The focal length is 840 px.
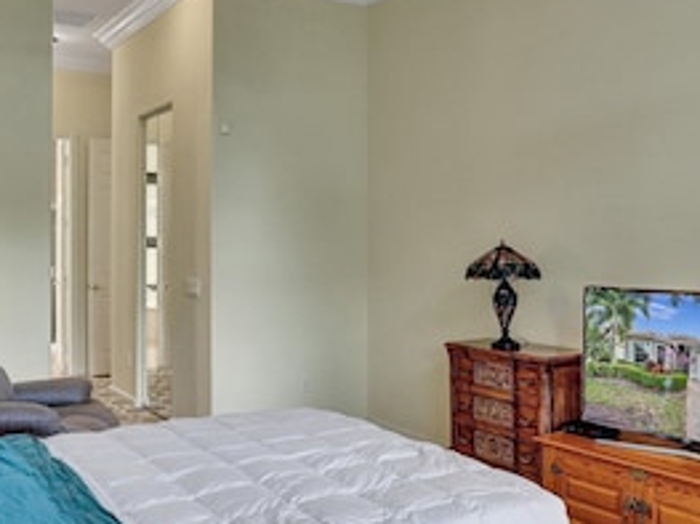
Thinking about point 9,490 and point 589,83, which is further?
point 589,83

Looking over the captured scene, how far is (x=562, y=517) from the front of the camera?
8.32ft

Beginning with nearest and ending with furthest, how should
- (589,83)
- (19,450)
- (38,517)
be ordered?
(38,517)
(19,450)
(589,83)

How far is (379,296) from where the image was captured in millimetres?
5867

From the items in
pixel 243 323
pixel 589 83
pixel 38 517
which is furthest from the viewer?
pixel 243 323

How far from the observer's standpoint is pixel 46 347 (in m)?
4.79

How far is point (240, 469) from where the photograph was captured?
2789 mm

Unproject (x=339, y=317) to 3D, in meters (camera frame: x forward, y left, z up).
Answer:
(5.87, 0.08, -0.38)

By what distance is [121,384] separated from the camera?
23.9 feet

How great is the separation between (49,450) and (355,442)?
1.08 m

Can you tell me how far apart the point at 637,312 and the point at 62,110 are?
6.18 m

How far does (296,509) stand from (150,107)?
4.65m

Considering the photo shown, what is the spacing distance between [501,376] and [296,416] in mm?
1292

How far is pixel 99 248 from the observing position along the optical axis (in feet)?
26.3

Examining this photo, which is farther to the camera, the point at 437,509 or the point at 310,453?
the point at 310,453

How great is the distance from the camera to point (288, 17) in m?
5.65

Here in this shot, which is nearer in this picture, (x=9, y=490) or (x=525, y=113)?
(x=9, y=490)

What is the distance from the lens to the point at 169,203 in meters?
6.19

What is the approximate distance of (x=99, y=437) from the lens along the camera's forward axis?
3.19 metres

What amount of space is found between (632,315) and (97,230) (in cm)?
558

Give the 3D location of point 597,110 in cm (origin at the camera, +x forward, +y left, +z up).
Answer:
(423, -125, 77)

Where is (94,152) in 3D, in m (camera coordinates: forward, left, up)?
(8.02, 2.45, 1.05)

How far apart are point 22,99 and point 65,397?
1.74 meters
